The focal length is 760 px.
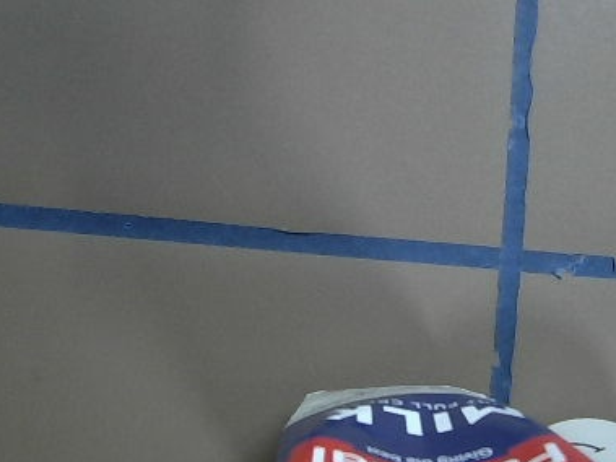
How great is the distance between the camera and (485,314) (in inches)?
12.94

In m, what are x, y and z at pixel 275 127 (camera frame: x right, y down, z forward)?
(-0.014, -0.045, 0.334)

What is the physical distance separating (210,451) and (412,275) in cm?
11.6

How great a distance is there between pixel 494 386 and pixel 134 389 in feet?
0.52

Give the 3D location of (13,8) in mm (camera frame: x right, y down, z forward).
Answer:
(-123, -93, 337)

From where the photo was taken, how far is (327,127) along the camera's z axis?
33.3cm

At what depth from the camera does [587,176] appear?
330 mm

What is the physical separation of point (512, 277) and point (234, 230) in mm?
124

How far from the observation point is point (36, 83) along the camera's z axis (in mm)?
336

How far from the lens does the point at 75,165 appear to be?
1.097ft

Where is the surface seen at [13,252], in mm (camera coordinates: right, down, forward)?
(-124, 10, 333)

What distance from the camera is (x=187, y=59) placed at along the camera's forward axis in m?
0.34

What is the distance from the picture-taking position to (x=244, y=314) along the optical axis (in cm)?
33.1

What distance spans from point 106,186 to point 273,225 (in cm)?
7.3

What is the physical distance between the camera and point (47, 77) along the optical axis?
0.34 meters

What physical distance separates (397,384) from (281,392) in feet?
0.17

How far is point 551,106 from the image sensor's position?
0.33 metres
